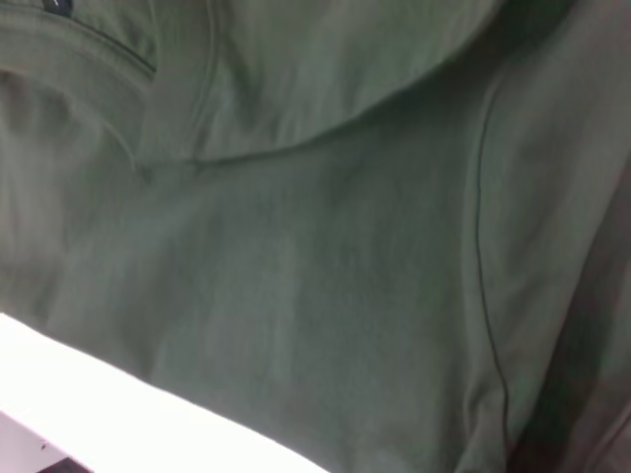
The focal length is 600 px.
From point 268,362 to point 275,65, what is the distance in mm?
113

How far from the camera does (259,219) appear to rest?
0.234 m

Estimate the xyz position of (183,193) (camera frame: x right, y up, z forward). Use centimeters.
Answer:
(-5.7, 1.9, 24.7)

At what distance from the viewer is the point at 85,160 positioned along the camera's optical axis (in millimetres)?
264

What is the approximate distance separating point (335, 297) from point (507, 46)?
10.2 cm

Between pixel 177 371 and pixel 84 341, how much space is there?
1.88 inches

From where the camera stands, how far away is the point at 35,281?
11.22 inches

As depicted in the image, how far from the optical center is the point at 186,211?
0.809 feet

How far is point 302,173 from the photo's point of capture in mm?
224

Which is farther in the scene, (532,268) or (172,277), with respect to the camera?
(172,277)

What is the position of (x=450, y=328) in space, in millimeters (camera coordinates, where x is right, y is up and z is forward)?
(44, -31, 207)

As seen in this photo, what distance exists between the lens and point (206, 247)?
245mm

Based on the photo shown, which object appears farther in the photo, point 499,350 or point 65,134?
point 65,134

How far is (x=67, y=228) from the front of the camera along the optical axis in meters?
0.274

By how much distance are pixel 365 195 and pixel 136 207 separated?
10.4cm

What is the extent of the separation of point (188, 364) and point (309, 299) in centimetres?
6.5

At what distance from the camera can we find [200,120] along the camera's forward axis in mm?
235

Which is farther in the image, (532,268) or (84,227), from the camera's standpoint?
(84,227)

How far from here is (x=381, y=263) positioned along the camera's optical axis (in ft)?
0.704

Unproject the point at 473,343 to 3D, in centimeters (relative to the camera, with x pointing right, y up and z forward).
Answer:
(5.1, -3.5, 20.3)

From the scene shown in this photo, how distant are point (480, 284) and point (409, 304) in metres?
0.026
